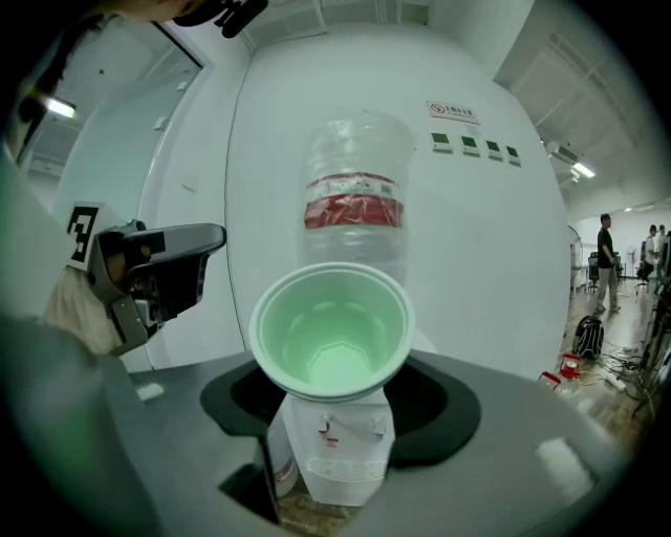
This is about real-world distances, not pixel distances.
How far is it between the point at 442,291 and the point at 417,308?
0.366 feet

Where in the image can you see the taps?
(323, 426)

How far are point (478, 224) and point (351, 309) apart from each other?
2.228ft

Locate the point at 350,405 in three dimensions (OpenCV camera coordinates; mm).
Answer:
(33, 289, 266)

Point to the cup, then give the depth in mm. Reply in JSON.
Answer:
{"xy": [333, 335], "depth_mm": 103}

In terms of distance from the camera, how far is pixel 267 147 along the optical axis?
0.595 metres

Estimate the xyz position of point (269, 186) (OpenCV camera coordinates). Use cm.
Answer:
(-27.0, -33.7, 59.0)

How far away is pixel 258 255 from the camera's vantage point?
59.7cm

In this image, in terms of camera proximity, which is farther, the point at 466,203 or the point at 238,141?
the point at 238,141

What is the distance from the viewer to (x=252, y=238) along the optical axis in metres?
0.602

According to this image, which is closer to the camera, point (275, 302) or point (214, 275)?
point (275, 302)

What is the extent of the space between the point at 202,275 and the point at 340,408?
355 mm

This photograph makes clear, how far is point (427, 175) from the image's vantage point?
49.6 centimetres

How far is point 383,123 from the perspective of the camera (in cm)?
27.9

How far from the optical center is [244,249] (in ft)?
1.995

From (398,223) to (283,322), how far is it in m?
0.295

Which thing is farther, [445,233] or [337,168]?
[445,233]

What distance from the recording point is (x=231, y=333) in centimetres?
61.8

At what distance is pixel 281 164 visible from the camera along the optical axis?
583 mm
